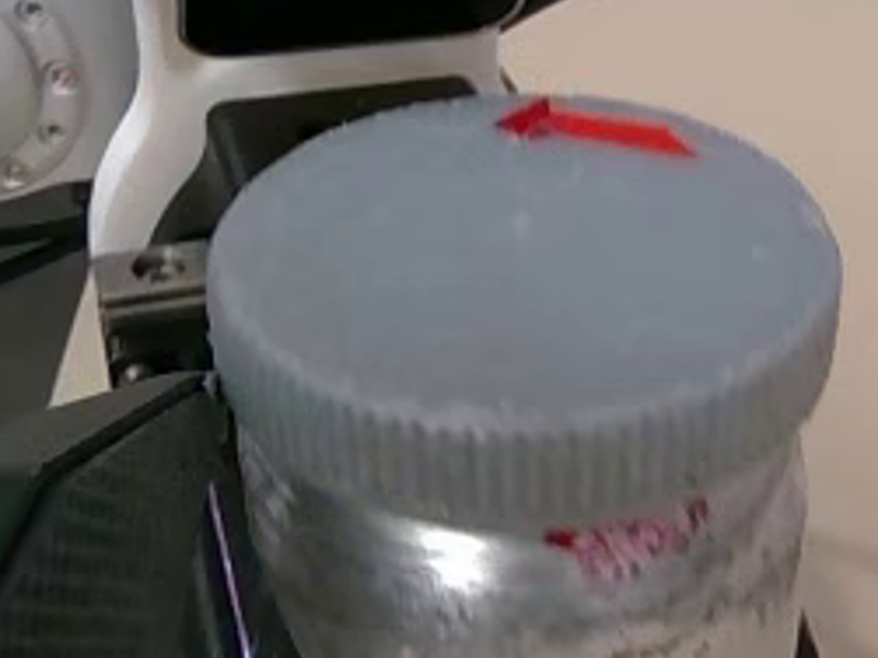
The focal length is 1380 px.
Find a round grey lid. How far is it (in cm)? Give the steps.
Position in the image: (498, 309)
Edges: (211, 311), (837, 311)
Size in pixels = 837 - 211 = 626 px
True size ≈ 4.5 cm
Depth = focal length * true size / size in pixels = 1380 * 4.5 / 626 = 9.9 cm
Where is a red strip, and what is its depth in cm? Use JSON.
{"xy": [536, 120], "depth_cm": 12.0}
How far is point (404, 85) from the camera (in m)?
0.172
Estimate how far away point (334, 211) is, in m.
0.108
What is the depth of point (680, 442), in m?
0.090
